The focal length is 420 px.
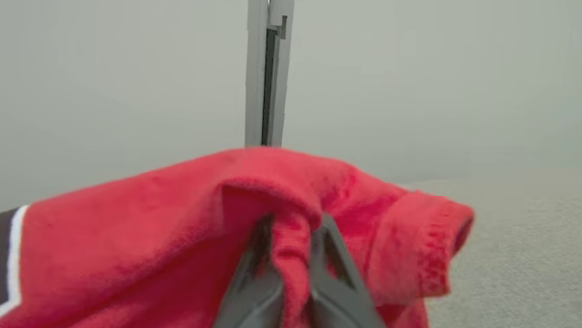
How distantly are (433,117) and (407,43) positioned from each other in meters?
0.17

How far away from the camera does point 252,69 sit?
27.22 inches

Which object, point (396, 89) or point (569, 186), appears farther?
point (396, 89)

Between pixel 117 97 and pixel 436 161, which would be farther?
pixel 436 161

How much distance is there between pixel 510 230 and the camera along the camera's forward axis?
15.56 inches

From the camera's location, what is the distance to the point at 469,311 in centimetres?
28.6

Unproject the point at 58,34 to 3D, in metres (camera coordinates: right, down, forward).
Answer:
(-0.311, -0.172, 0.585)

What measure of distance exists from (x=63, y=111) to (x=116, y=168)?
0.11m

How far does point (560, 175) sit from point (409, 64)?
32.4cm

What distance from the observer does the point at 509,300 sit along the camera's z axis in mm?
299

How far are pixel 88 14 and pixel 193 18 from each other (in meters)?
0.14

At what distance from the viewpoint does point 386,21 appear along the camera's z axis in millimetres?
717

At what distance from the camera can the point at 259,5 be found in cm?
65.4

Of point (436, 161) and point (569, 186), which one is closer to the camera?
point (569, 186)

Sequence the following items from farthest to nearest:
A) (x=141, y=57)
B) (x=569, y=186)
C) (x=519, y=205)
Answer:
(x=141, y=57) > (x=569, y=186) > (x=519, y=205)

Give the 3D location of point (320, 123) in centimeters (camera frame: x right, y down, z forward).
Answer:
(5.4, -7.2, 76.6)

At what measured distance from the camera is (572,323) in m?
0.28

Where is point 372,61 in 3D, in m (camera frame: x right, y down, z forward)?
(0.143, -0.176, 0.741)

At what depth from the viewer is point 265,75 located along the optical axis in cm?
71.7

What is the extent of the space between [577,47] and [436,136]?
1.144ft

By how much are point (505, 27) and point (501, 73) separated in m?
0.09

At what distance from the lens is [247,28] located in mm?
659

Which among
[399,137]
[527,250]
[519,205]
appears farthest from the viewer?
[399,137]
